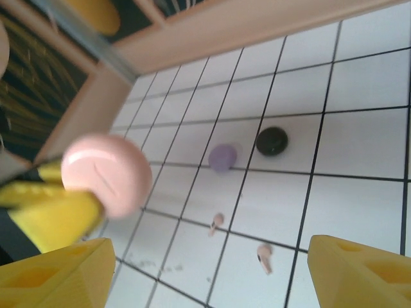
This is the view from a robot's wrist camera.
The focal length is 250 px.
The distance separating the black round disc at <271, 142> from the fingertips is three hundred six millimetres.
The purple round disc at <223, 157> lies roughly three hundred thirty millimetres from the fingertips.
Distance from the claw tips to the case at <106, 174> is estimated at sixty-six millimetres.
